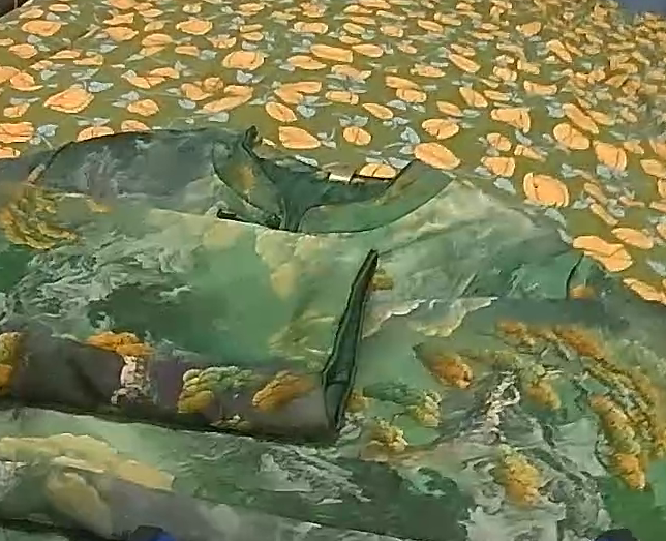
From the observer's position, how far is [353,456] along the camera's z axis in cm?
25.2

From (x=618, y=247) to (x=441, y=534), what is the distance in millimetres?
366

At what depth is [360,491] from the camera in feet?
0.768

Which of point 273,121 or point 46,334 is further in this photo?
point 273,121

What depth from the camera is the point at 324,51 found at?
0.747 metres

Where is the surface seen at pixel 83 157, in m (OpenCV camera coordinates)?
(-0.173, -0.082, 0.419)

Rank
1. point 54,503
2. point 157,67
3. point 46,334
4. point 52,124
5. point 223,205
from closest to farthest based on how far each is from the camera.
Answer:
point 54,503, point 46,334, point 223,205, point 52,124, point 157,67

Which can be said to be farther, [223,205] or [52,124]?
[52,124]

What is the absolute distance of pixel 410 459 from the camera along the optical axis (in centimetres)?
25.0

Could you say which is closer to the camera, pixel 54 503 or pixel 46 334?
pixel 54 503

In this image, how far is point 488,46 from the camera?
0.879 m

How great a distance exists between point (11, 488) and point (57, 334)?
0.075 metres

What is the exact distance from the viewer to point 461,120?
62.9 centimetres

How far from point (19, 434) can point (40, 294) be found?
83mm

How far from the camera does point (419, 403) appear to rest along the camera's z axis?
27.8 centimetres

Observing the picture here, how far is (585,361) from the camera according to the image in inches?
11.95

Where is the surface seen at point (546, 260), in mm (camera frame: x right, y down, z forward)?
(138, -9, 400)

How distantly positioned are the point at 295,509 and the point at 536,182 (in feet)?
1.401

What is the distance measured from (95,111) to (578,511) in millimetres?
512

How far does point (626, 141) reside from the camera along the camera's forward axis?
2.307 ft

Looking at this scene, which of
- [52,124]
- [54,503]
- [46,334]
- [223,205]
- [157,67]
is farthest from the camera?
[157,67]

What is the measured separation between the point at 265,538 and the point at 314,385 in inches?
2.84

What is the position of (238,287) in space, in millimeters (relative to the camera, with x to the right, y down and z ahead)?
(-48, 8, 325)
